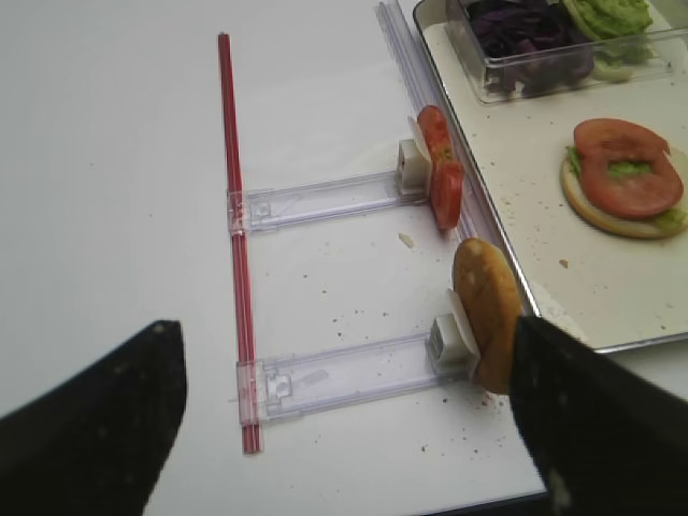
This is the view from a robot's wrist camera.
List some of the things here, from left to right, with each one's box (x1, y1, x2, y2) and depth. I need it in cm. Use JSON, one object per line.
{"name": "red rod", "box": [218, 33, 262, 455], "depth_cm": 31.5}
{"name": "white plastic block", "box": [397, 139, 432, 195], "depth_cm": 38.0}
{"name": "metal tray", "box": [414, 0, 688, 352], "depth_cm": 35.3}
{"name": "tomato slice", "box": [418, 105, 456, 164], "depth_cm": 37.1}
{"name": "white plastic block", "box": [428, 289, 481, 377], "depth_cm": 29.6}
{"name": "tomato slice", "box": [430, 161, 463, 230], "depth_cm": 35.1}
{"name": "clear plastic container", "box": [446, 0, 688, 104], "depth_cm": 45.8}
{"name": "round bread slice", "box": [453, 239, 522, 395], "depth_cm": 27.1}
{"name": "shredded purple cabbage", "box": [467, 0, 594, 96], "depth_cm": 47.1}
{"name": "round bread slice", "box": [560, 147, 688, 239], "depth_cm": 36.3}
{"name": "green lettuce", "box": [562, 0, 653, 72], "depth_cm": 46.6}
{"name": "tomato slice", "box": [574, 118, 684, 219], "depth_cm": 39.0}

